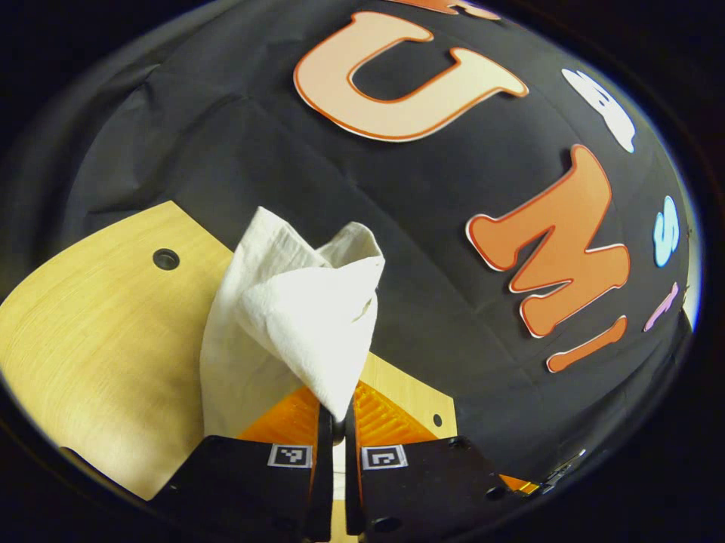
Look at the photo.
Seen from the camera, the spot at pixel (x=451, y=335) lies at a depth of 50.2 cm.
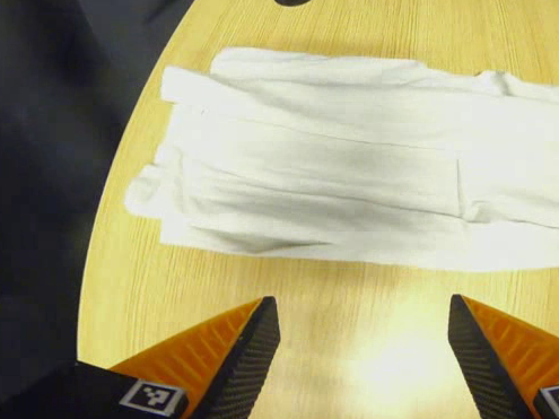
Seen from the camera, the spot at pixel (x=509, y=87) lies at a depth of 29.1 cm.
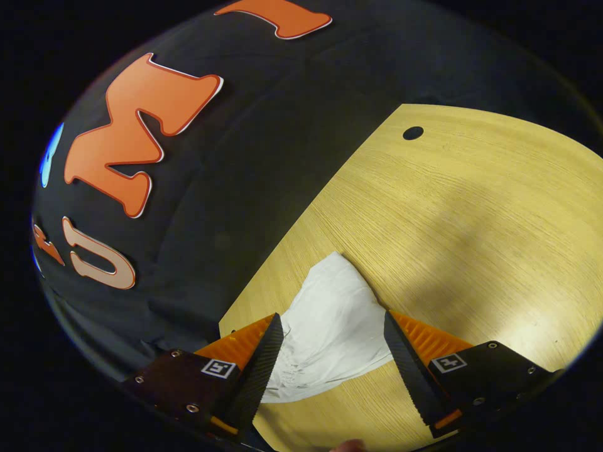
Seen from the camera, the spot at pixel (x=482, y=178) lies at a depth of 20.9 cm.
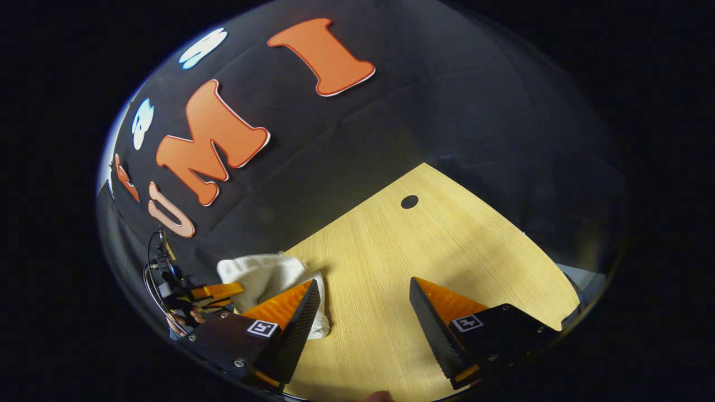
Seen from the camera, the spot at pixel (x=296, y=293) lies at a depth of 11.3 cm.
